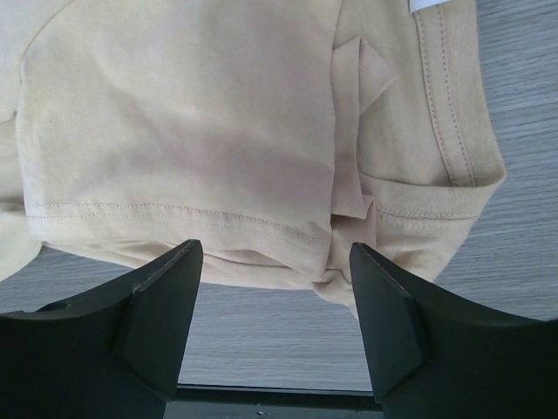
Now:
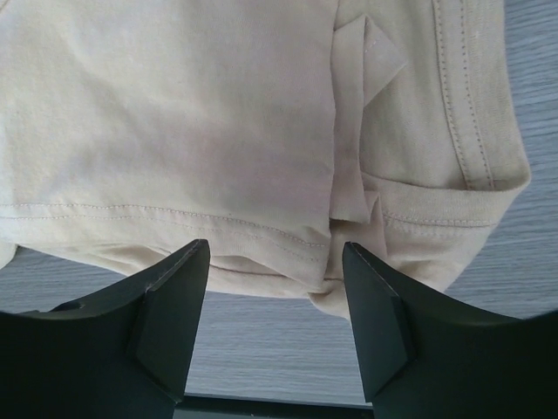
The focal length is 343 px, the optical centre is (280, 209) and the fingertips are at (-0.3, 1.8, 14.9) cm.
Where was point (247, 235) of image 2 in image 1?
[256, 230]
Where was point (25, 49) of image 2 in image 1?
[59, 66]
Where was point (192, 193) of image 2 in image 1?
[207, 192]
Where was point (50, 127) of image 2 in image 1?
[79, 134]
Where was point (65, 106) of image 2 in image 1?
[93, 115]
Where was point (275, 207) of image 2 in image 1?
[282, 203]
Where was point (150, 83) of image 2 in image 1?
[171, 95]
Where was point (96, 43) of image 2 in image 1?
[123, 60]
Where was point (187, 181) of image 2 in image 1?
[203, 181]
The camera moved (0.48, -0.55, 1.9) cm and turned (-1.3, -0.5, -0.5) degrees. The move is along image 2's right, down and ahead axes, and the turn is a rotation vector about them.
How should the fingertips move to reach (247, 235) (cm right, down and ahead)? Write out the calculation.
Match in image 1: (256, 230)
Lens distortion: small
With the camera's turn undone = (256, 230) rotated by (1.3, 0.5, 0.5) degrees = (259, 222)
Disparity in y = 222 - 235 = -13 px
Pixels from centre = 222 - 209 = 13 px
Depth = (focal length * move down - pixels from centre * move ahead) / disparity = (343 * (-0.55) - 13 * 1.9) / (-13) = (-188.65 - 24.7) / (-13) = -213.35 / (-13) = 16.4 cm
Right of the camera = (x - centre x) * depth / focal length = (247 - 280) * 16.4 / 343 = -1.6 cm
Down from the camera = (y - centre y) * depth / focal length = (235 - 209) * 16.4 / 343 = 1.2 cm
Offset = (right, down, depth) - fingertips = (-1.6, 1.2, 16.4) - (-0.3, 1.8, 14.9) = (-1.3, -0.6, 1.5) cm
Would the fingertips close on that exact spot? maybe
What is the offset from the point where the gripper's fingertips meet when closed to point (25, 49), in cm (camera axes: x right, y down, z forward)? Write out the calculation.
Match in image 1: (59, 66)
Lens distortion: small
With the camera's turn undone = (59, 66) rotated by (1.3, 0.5, 0.5) degrees = (62, 56)
Disparity in x = 62 - 25 = 37 px
Pixels from centre = 62 - 280 = -218 px
Depth = (focal length * move right - pixels from centre * move ahead) / disparity = (343 * 0.48 - (-218) * 1.9) / 37 = (164.64 - (-414.2)) / 37 = 578.84 / 37 = 15.6 cm
Right of the camera ~ -11.7 cm
Down from the camera ~ -7.4 cm
Offset = (right, down, depth) - fingertips = (-11.7, -7.4, 15.6) - (-0.3, 1.8, 14.9) = (-11.4, -9.2, 0.7) cm
Would the fingertips close on that exact spot? no
